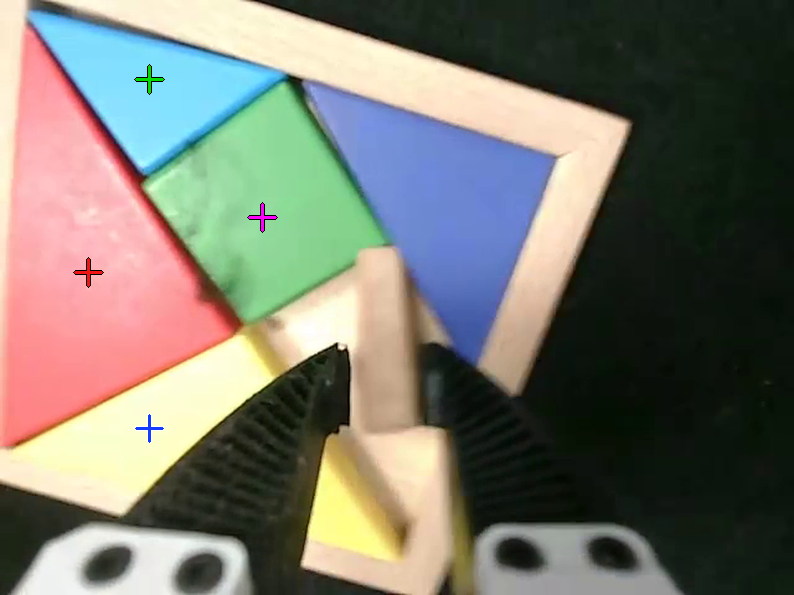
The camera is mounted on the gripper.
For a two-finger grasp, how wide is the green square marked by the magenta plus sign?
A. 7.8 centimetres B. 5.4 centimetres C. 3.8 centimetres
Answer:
C.
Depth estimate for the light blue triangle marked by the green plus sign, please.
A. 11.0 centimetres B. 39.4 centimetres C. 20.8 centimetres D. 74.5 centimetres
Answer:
A.
